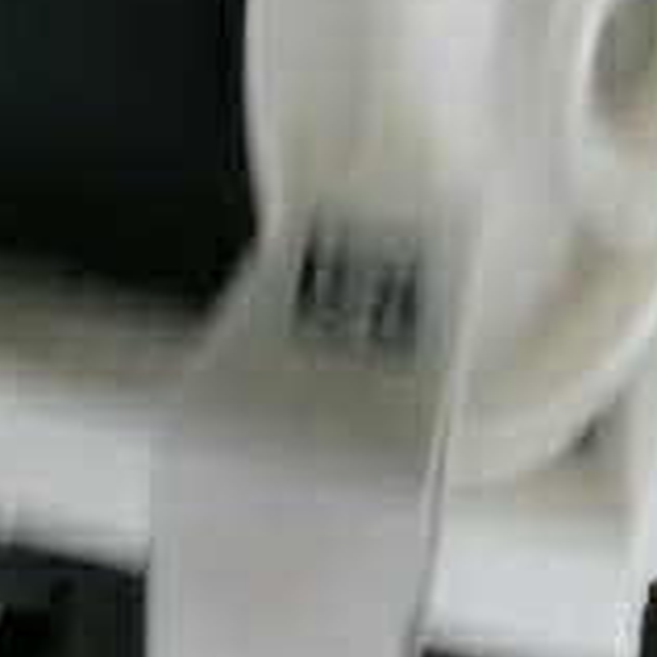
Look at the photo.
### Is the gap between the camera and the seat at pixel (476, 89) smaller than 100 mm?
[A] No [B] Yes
[A] No

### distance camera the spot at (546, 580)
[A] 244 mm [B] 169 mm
[B] 169 mm

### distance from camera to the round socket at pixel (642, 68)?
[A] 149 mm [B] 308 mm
[A] 149 mm

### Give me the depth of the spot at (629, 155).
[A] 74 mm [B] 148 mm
[B] 148 mm

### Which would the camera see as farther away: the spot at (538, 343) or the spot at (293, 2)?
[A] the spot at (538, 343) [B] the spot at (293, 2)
[A] the spot at (538, 343)

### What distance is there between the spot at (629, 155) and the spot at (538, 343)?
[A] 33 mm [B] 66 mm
[A] 33 mm

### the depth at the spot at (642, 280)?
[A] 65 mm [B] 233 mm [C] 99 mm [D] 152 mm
[D] 152 mm

